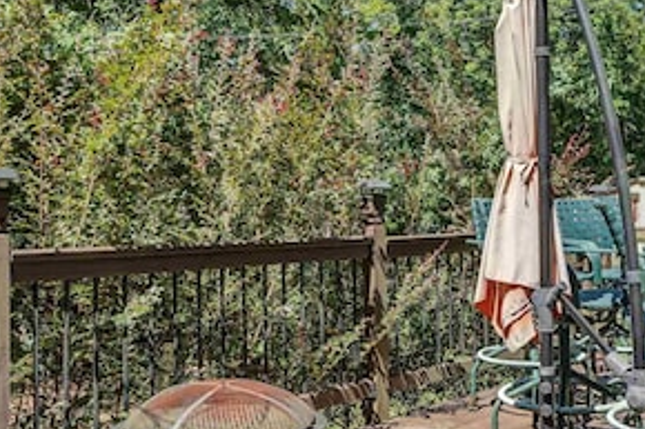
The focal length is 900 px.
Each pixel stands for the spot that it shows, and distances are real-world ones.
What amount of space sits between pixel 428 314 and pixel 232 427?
282 centimetres

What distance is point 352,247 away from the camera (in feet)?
14.6

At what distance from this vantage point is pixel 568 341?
357 centimetres

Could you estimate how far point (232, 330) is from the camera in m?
4.59

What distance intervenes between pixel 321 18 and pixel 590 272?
5.78m

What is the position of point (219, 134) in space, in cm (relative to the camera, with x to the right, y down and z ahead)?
(-49, -39, 447)

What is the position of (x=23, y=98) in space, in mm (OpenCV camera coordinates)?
(-1465, -585, 4759)

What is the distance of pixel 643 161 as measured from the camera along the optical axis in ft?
72.6

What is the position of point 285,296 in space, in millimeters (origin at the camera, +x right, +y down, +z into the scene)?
(-170, 403, 4611)

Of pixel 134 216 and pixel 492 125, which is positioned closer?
pixel 134 216

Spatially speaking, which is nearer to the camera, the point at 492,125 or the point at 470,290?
the point at 470,290

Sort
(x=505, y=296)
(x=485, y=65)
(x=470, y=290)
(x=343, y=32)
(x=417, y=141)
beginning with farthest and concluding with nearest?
(x=485, y=65), (x=417, y=141), (x=343, y=32), (x=470, y=290), (x=505, y=296)

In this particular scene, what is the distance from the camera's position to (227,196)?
4469mm

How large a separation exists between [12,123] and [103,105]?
1.30 ft

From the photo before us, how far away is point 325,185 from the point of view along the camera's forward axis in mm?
5043

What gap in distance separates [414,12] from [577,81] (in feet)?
17.5

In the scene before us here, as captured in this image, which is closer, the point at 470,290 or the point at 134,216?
the point at 134,216

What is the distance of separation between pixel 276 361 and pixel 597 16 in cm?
1446

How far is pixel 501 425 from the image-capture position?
4.41m

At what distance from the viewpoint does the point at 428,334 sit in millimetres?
5694

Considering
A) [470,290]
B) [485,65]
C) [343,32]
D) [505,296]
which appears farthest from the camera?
[485,65]

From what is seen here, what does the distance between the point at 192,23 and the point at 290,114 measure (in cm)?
76

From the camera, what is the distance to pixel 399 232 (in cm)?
738
